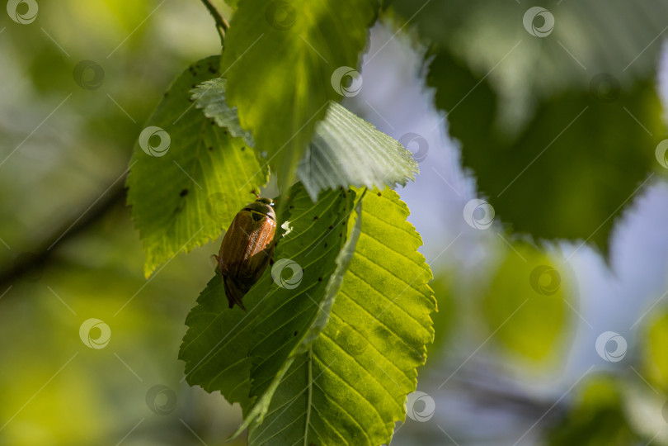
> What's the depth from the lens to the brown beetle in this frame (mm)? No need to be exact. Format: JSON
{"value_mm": 208}
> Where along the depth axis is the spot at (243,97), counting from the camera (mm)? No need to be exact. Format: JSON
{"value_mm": 157}
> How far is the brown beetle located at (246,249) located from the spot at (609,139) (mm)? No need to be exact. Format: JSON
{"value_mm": 95}
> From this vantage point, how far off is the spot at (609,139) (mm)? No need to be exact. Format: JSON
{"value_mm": 141}
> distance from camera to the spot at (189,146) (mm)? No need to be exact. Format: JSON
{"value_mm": 239}
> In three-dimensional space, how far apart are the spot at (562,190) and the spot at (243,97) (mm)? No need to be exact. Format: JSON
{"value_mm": 57}
